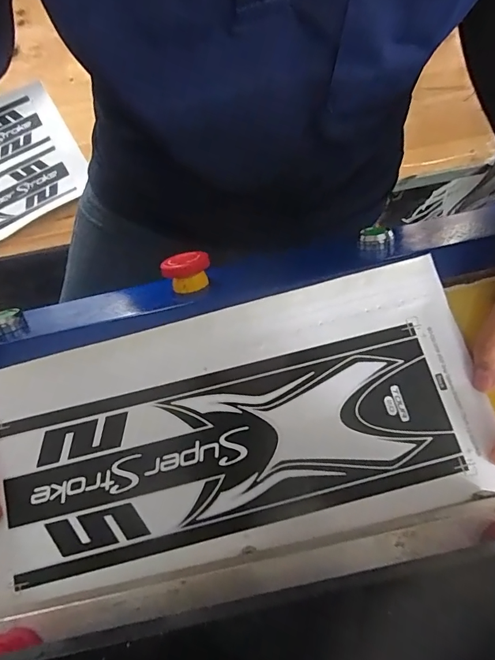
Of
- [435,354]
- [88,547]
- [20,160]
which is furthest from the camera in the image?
[20,160]

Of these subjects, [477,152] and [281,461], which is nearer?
[281,461]

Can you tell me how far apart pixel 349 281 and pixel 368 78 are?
0.14 m

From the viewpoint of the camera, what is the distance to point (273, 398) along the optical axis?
257 millimetres

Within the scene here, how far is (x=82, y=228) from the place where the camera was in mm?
503

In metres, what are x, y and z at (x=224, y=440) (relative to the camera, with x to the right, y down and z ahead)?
(-0.015, 0.068, 0.250)

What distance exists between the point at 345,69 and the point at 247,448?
0.25 metres

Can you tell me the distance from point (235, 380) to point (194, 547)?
9.9 centimetres

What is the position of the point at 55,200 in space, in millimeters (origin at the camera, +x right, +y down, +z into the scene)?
(-290, -193, 609)

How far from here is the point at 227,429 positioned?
251mm

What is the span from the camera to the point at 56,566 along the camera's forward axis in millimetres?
229

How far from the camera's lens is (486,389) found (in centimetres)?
24.9

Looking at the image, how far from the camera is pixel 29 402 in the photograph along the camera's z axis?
0.25 meters

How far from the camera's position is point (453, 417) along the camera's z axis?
0.25m

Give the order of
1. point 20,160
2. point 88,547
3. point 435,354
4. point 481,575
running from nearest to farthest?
point 481,575, point 88,547, point 435,354, point 20,160

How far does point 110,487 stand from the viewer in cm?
24.2

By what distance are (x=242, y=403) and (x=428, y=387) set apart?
0.373ft

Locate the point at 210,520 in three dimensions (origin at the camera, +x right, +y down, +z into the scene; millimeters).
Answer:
(-22, 112, 239)

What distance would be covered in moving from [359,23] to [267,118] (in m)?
0.08

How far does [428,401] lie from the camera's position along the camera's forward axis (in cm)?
25.8

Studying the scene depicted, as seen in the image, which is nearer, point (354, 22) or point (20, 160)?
point (354, 22)

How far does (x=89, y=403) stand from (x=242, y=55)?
240 mm

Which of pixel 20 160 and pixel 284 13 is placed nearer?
pixel 284 13
